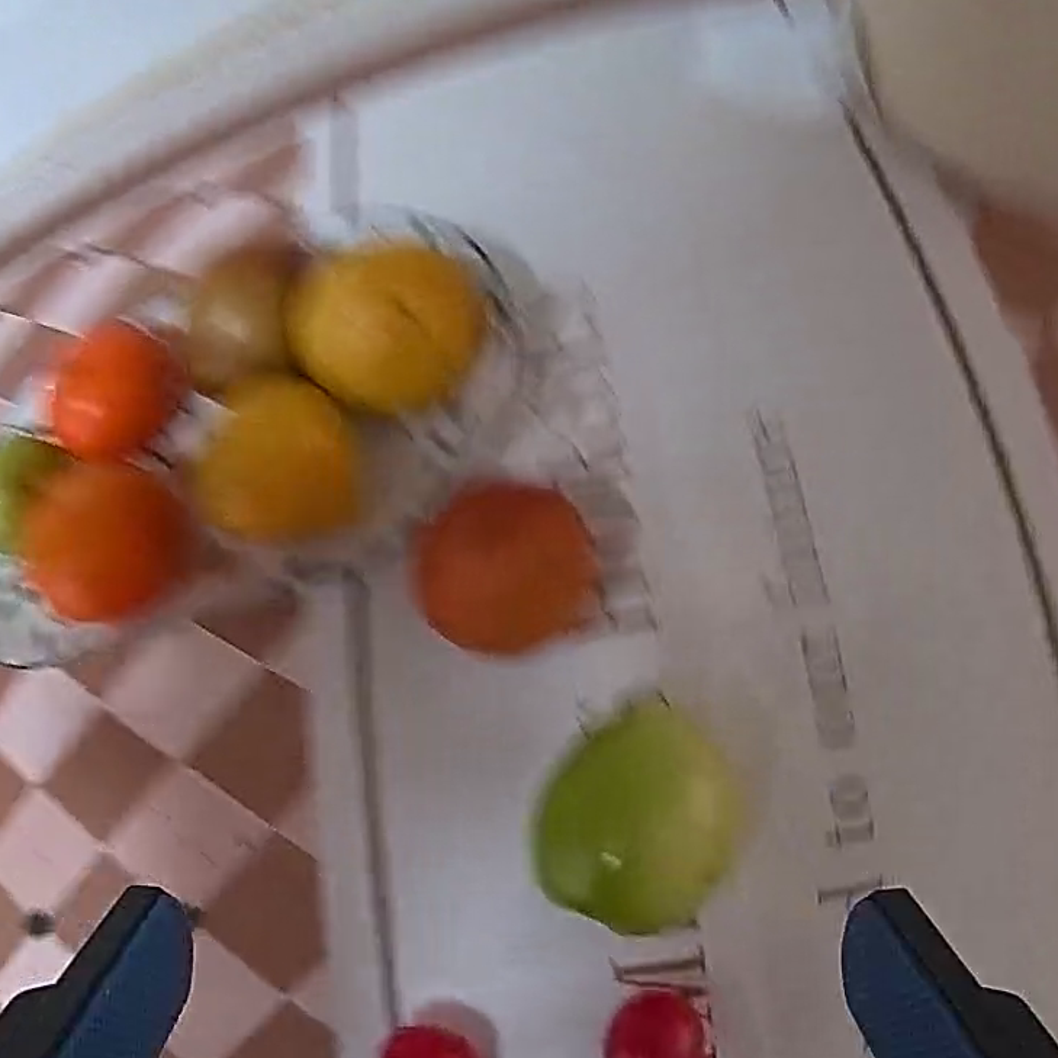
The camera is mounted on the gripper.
Prompt: Hey, how wide's the green fruit at column 645, row 816?
Response: About 52 mm, judging by the image.

Prompt: Find the depth of the green fruit at column 645, row 816.
Response: Looks like 221 mm.

Prompt: Give the depth of the red cherry tomato at column 661, row 1045 relative to the camera.
Response: It's 227 mm away.

